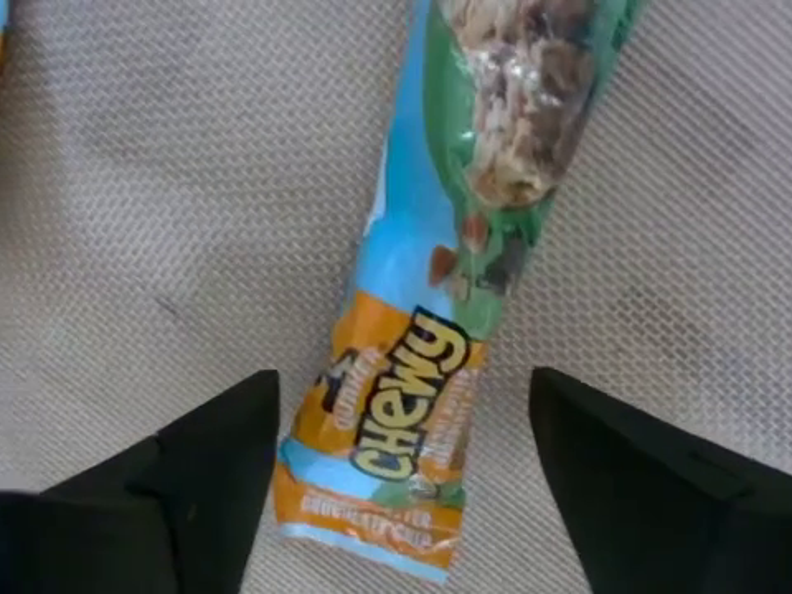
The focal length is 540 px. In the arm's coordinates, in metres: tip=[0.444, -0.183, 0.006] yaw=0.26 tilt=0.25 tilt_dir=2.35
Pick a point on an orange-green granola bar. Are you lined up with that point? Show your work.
Orange-green granola bar: pixel (464, 314)
Where the gripper would land: (409, 395)
Gap right in the picture ≈ 0.009 m
Gap up in the picture ≈ 0.019 m
Picture right, in the arm's axes = (cos(yaw), sin(yaw)) = (cos(0.26), sin(0.26)) = (0.966, 0.257)
Picture up, in the arm's axes = (-sin(yaw), cos(yaw)) = (-0.257, 0.966)
Move = gap right × picture right + gap up × picture up = 0.009 × (0.966, 0.257) + 0.019 × (-0.257, 0.966) = (0.004, 0.021) m
New position = tip + move = (0.444, -0.183) + (0.004, 0.021) = (0.448, -0.162) m
Distance to move = √(0.004² + 0.021²) = 0.021 m
Lined up (within 0.02 m)? 0.021 ≥ 0.02, so no
